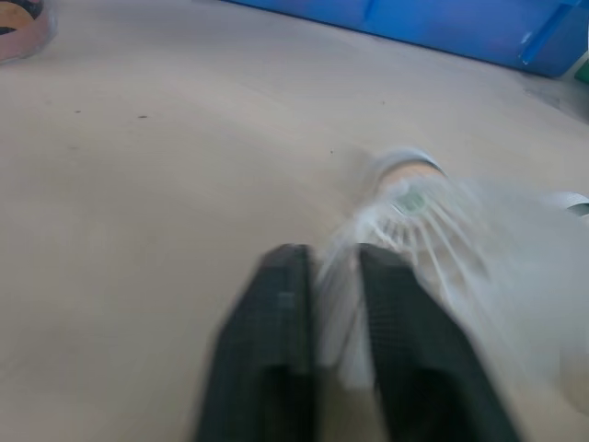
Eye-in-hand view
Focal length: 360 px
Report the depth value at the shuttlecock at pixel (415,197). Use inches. 5.0
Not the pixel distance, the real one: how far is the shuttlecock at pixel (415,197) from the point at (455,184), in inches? 0.9
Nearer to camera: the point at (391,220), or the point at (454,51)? point at (391,220)
